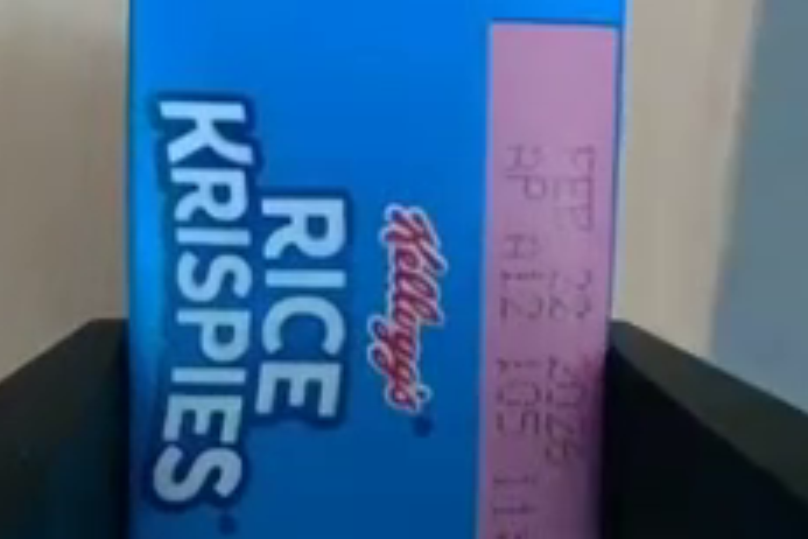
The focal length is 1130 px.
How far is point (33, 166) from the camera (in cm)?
21.1
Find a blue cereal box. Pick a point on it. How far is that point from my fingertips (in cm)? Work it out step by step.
Where the fingertips would meet: at (365, 373), depth ≈ 10.9 cm
Blue cereal box: at (376, 54), depth ≈ 9.8 cm
Ahead = object depth - fingertip depth = 9.8 - 10.9 = -1.1 cm
Right of the fingertips ≈ 0.0 cm
Down from the fingertips ≈ -2.9 cm
Total distance = √(ahead² + right² + down²) = √((-1.1)² + 0.0² + (-2.9)²) = 3.1 cm
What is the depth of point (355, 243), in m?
0.097
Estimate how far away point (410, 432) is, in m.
0.097
